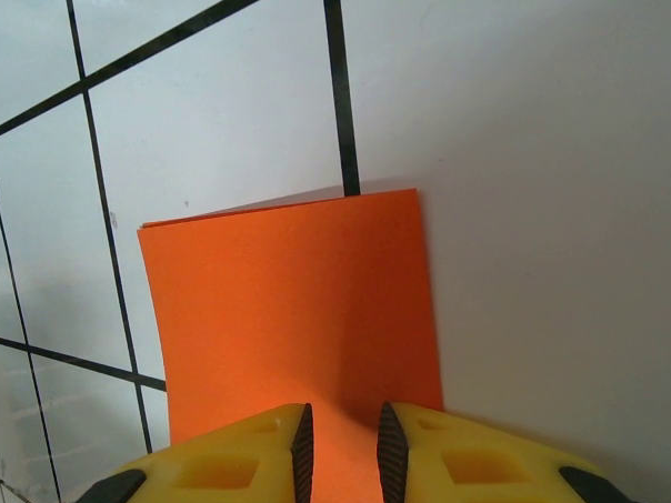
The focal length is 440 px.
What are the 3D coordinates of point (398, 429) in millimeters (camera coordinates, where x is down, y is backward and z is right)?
(32, -78, 11)

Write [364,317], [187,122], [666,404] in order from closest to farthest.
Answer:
[666,404] → [364,317] → [187,122]

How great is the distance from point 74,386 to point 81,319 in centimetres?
3.7

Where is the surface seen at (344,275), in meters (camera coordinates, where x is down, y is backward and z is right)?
(0.005, -0.093, 0.002)

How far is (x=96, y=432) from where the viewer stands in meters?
0.182

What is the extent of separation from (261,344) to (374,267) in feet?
0.135

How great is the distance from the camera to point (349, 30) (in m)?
0.084

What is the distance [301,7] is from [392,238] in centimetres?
5.0

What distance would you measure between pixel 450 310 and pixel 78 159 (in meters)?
0.140

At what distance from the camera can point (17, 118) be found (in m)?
0.178

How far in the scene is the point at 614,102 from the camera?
0.061m

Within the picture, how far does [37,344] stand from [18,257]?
1.66 inches

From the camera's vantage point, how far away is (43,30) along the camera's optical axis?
15.3 cm

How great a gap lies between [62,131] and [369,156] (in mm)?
128

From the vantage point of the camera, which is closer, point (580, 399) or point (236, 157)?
point (580, 399)

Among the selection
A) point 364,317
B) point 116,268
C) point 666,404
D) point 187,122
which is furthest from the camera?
point 116,268

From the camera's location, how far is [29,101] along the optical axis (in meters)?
0.169

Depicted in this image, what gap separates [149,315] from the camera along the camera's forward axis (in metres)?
0.142

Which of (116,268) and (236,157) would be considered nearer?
(236,157)

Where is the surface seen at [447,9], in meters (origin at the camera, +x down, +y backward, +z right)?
(-0.040, -0.072, 0.018)

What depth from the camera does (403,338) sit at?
0.087m

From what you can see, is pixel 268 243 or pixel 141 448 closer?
pixel 268 243

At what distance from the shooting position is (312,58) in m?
0.089
